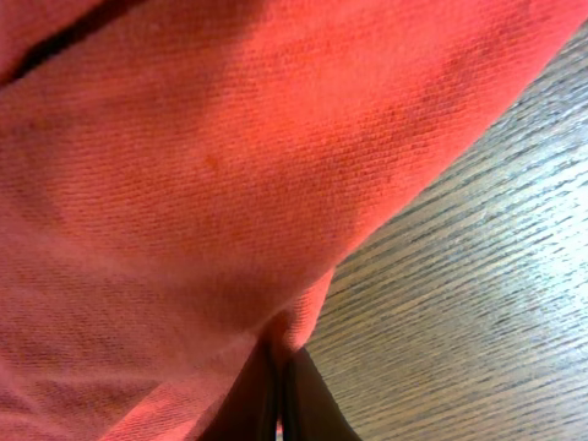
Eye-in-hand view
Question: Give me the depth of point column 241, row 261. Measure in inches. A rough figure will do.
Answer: Depth: 3in.

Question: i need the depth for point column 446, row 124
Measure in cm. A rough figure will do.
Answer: I'd say 7cm.

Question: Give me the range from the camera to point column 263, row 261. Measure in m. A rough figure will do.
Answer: The depth is 0.07m.

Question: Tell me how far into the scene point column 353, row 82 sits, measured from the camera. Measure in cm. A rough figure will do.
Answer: That's 6cm.

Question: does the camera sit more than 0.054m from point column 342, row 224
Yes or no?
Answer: Yes.

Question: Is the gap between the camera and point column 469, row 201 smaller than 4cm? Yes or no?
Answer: No.

